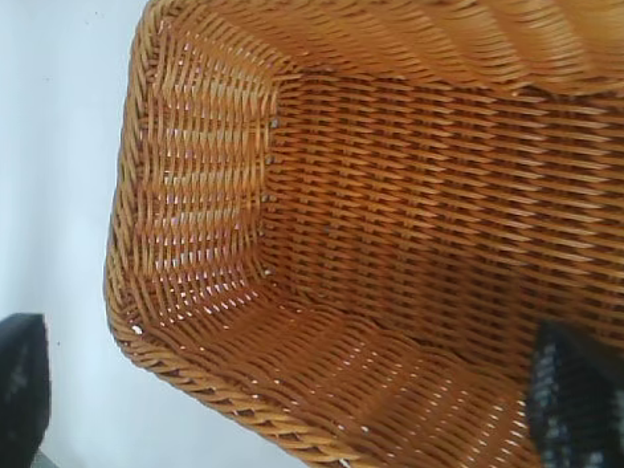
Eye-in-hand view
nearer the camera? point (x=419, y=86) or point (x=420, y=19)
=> The nearer one is point (x=420, y=19).
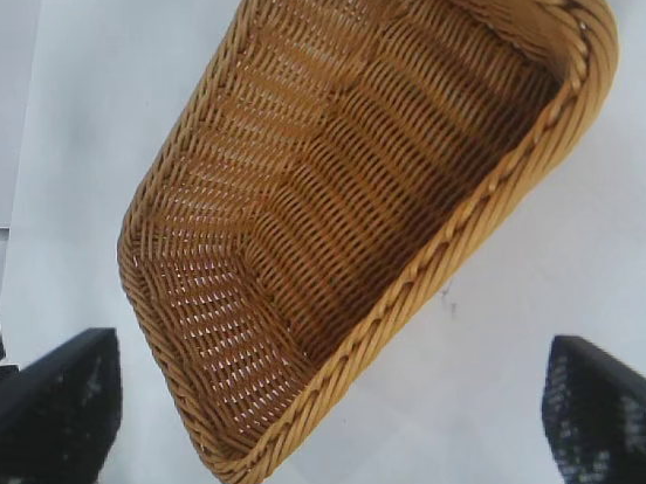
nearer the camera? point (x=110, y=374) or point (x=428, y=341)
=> The nearer one is point (x=110, y=374).
